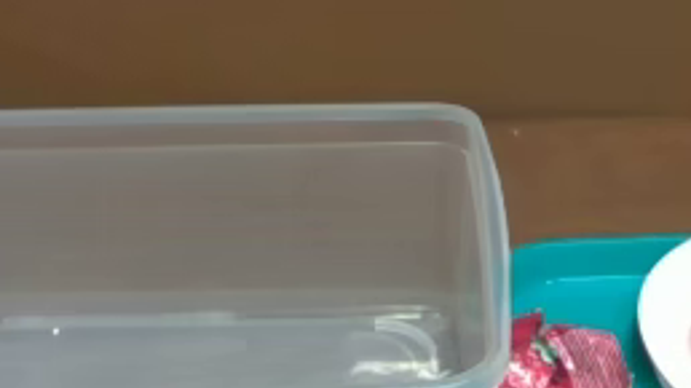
Need to know the nearer one: the point at (496, 202) or the point at (282, 260).
A: the point at (496, 202)
B: the point at (282, 260)
A

Which of the two, the point at (303, 25) or the point at (512, 373), is further from the camera?
A: the point at (512, 373)
B: the point at (303, 25)
B

Which of these is closer to the viewer: the point at (670, 314) or the point at (84, 9)?
A: the point at (670, 314)
B: the point at (84, 9)
A

The point at (486, 65) — depth?
A: 2330 millimeters
B: 601 millimeters
C: 1184 millimeters
D: 4587 millimeters
B

